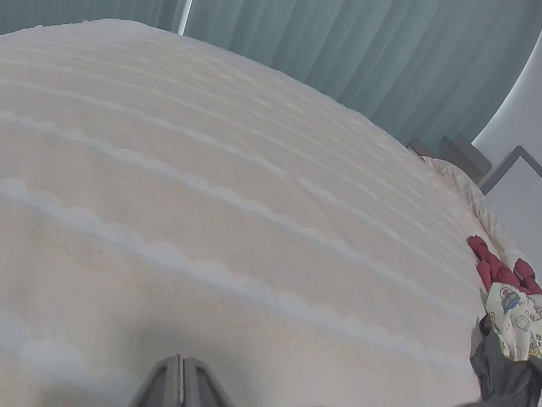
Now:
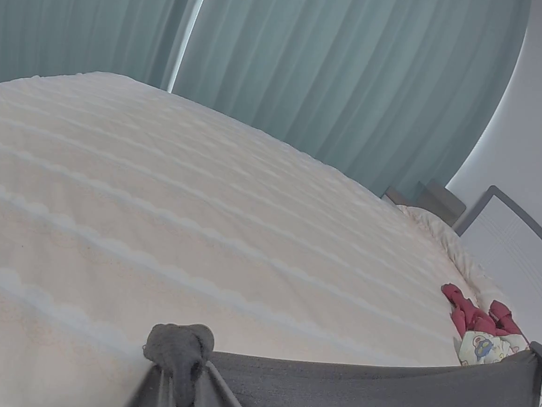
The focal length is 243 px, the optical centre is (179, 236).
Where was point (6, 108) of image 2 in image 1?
[11, 52]
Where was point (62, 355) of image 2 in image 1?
[69, 256]
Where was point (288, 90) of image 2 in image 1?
[307, 32]
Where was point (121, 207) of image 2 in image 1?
[135, 123]
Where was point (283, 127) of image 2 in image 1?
[302, 71]
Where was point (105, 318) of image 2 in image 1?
[118, 219]
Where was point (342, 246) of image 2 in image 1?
[368, 180]
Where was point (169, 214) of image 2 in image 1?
[186, 131]
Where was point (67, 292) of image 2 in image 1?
[76, 195]
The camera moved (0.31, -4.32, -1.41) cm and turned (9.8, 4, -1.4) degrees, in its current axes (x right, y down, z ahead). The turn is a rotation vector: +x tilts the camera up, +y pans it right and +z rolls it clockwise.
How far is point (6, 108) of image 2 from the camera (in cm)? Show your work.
Match in image 1: (11, 52)
Lens distortion: too large to triangulate
Depth ≈ 36.0 cm
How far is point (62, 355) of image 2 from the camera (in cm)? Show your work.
Match in image 1: (69, 256)
Lens distortion: too large to triangulate
Depth ≈ 13.2 cm
